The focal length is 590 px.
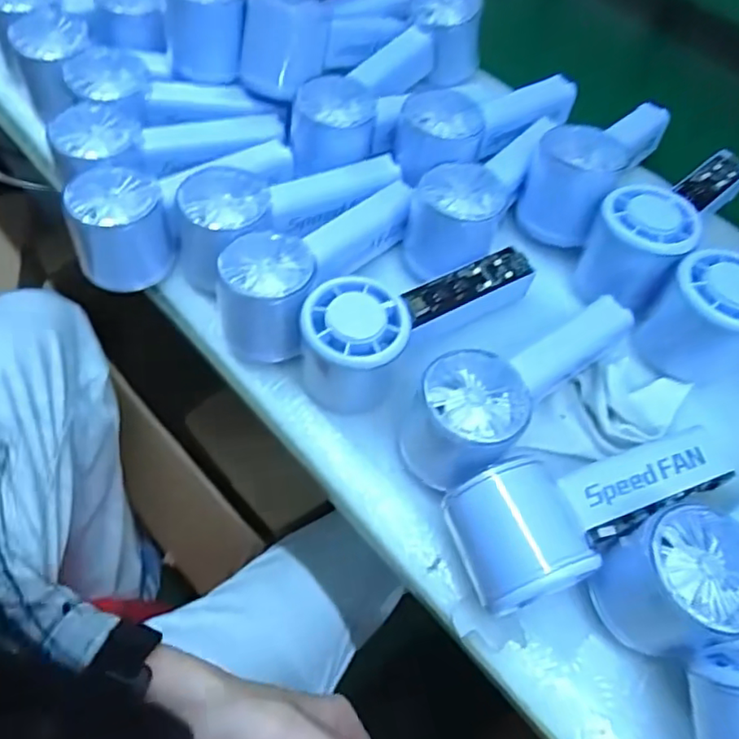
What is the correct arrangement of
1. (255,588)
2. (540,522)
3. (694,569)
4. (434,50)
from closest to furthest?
(694,569) < (540,522) < (434,50) < (255,588)

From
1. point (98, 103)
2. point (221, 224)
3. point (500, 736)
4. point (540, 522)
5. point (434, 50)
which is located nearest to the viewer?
point (540, 522)

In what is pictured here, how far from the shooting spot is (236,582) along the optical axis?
19.78 inches

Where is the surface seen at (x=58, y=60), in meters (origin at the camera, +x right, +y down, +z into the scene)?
(-0.218, -0.216, 0.414)

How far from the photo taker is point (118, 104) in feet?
1.292

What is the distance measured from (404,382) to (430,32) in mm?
274

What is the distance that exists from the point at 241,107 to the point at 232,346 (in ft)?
0.613

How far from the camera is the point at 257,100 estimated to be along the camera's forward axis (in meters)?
0.425

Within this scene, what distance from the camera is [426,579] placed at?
308 millimetres

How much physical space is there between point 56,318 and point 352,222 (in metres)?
0.378

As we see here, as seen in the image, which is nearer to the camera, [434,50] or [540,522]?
[540,522]

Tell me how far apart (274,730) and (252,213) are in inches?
10.82

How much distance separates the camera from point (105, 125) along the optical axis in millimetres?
387

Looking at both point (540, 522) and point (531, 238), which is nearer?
point (540, 522)

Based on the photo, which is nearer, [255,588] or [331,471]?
[331,471]

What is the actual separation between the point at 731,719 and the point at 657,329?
0.205 m

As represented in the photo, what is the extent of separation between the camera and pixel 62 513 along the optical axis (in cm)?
56.3

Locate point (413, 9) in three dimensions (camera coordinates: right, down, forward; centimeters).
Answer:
(3.4, -27.6, 45.3)

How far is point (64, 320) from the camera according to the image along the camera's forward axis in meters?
0.600

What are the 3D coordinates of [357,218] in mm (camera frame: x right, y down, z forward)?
(-7, -95, 374)

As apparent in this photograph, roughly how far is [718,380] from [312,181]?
27.7 centimetres

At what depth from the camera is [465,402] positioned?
293 millimetres

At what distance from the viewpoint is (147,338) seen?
0.704m
